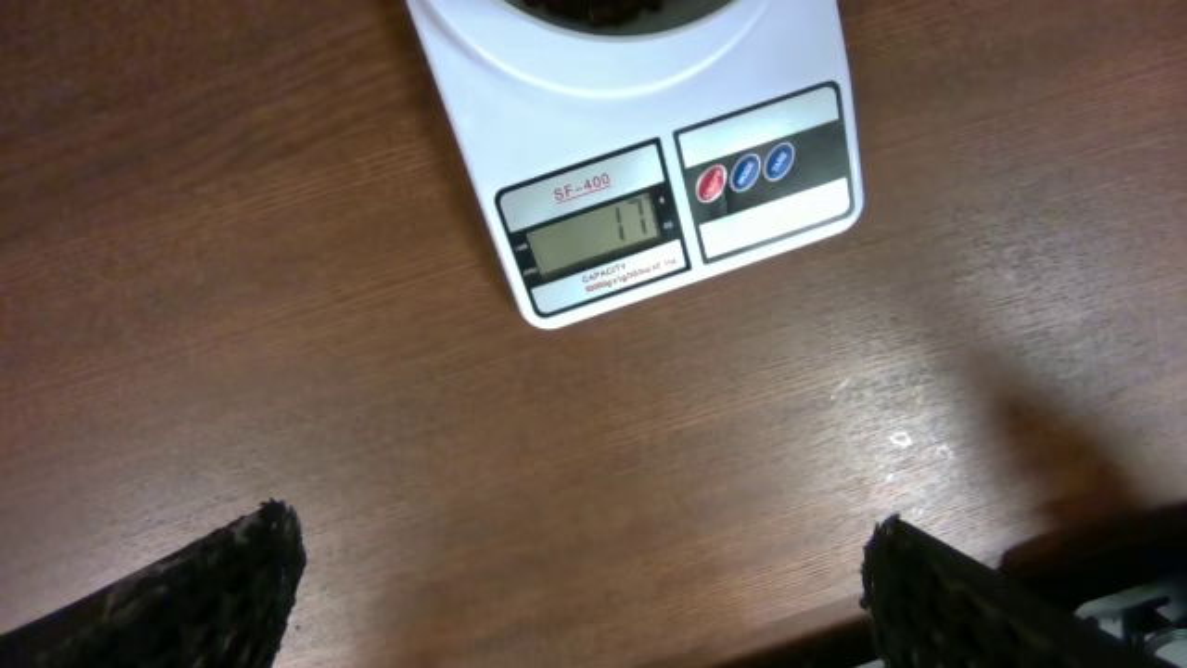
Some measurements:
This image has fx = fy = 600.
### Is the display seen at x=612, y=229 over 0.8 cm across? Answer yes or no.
yes

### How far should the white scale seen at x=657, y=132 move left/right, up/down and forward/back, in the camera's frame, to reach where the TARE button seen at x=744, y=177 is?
3.6 cm right, 1.4 cm down, 1.1 cm forward

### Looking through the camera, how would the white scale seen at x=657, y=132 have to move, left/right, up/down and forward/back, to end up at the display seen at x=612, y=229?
1.7 cm left, 3.5 cm down, 1.2 cm forward

